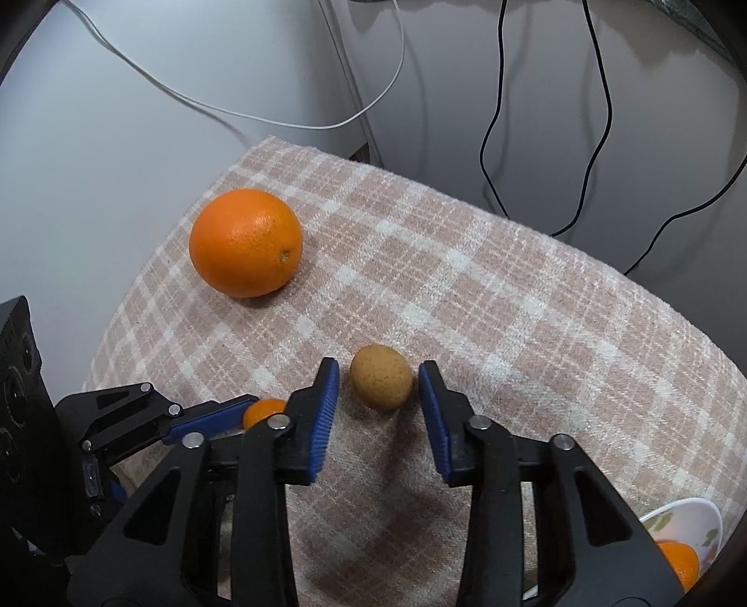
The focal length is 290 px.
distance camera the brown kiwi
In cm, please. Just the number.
11.0
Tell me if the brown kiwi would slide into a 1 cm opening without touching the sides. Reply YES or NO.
NO
